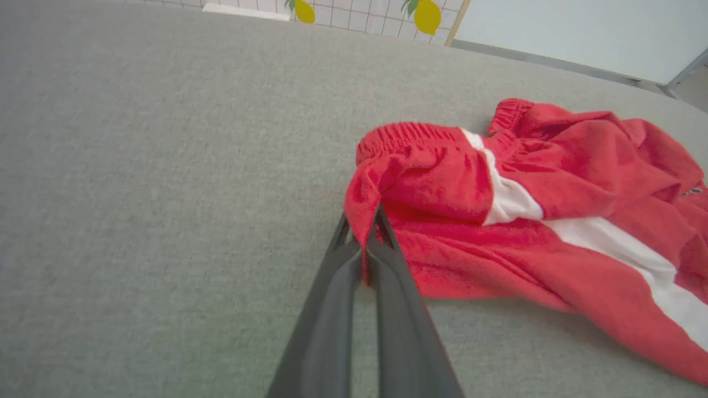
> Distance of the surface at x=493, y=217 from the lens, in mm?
~141 millimetres
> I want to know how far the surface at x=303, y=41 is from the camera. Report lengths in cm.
~26.4 centimetres
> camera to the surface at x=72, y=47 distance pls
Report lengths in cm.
~21.1 centimetres
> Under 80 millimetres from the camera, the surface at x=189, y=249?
No
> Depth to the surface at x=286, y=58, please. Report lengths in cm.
~24.0 centimetres
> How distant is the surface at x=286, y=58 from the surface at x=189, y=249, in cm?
~18.1 centimetres
